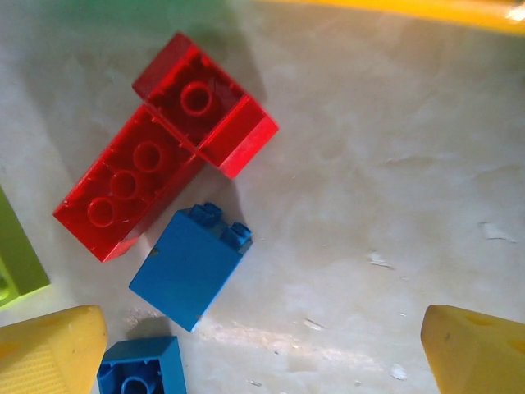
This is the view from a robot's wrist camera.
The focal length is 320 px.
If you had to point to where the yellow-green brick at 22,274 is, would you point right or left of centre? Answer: left
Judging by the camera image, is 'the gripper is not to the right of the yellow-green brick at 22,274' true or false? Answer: false
